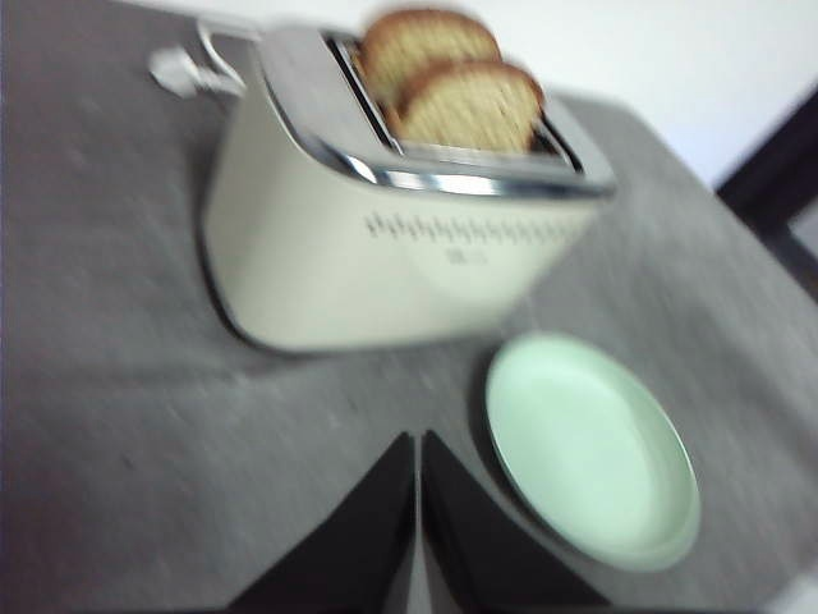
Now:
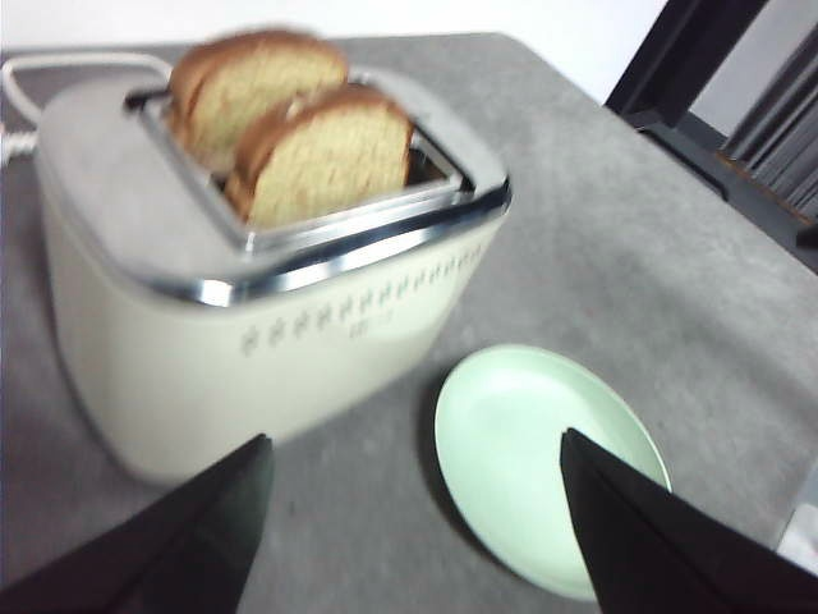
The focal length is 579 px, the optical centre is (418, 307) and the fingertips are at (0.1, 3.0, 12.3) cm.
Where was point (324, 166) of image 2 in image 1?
[464, 113]
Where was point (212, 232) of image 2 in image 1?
[371, 130]
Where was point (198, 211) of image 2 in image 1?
[364, 115]
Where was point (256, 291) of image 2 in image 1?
[392, 180]
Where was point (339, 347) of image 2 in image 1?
[437, 266]
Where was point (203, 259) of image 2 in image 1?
[361, 144]
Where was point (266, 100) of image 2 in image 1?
[432, 60]
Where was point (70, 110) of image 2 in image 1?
[289, 34]
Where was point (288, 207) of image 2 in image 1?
[427, 138]
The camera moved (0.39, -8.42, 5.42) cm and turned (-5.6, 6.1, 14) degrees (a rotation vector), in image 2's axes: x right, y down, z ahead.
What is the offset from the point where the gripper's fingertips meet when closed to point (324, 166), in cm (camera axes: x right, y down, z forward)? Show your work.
In image 1: (464, 113)
Lens distortion: small
Corrected for the turn = (464, 113) rotated by (5.6, -6.1, -14) degrees = (346, 50)
Parallax in y = 50 - 166 = -116 px
Pixels from centre = 50 - 307 = -257 px
Depth = (focal length * move down - pixels from centre * move ahead) / parallax = (579 * (-8.42) - (-257) * 5.42) / (-116) = (-4875.18 - (-1392.94)) / (-116) = -3482.24 / (-116) = 30.0 cm
Right of the camera = (x - centre x) * depth / focal length = (324 - 418) * 30.0 / 579 = -4.9 cm
Down from the camera = (y - centre y) * depth / focal length = (166 - 307) * 30.0 / 579 = -7.3 cm
Offset = (right, down, depth) - fingertips = (-4.9, -7.3, 30.0) - (0.1, 3.0, 12.3) = (-5.0, -10.3, 17.7) cm
Would the fingertips close on that exact spot? no
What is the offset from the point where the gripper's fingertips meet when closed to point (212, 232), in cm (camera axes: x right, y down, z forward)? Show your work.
In image 1: (371, 130)
Lens distortion: small
Corrected for the turn = (371, 130) rotated by (5.6, -6.1, -14) degrees = (255, 88)
Parallax in y = 88 - 232 = -144 px
Pixels from centre = 88 - 307 = -219 px
Depth = (focal length * move down - pixels from centre * move ahead) / parallax = (579 * (-8.42) - (-219) * 5.42) / (-144) = (-4875.18 - (-1186.98)) / (-144) = -3688.2 / (-144) = 25.6 cm
Right of the camera = (x - centre x) * depth / focal length = (212 - 418) * 25.6 / 579 = -9.1 cm
Down from the camera = (y - centre y) * depth / focal length = (232 - 307) * 25.6 / 579 = -3.3 cm
Offset = (right, down, depth) - fingertips = (-9.1, -3.3, 25.6) - (0.1, 3.0, 12.3) = (-9.2, -6.3, 13.3) cm
Would the fingertips close on that exact spot? no
